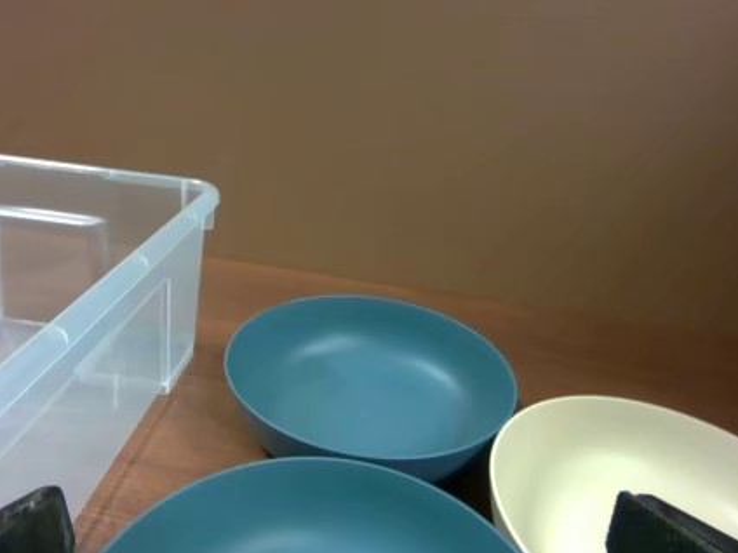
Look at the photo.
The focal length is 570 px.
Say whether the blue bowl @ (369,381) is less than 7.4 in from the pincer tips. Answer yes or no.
No
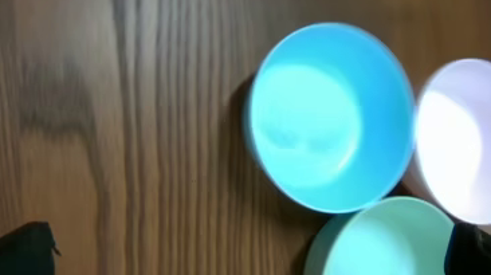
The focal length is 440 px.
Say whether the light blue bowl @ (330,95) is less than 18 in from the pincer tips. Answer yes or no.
Yes
